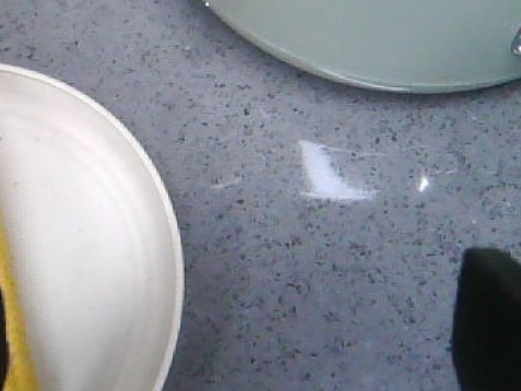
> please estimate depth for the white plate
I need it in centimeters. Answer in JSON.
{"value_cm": 32.0}
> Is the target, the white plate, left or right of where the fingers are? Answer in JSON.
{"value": "left"}
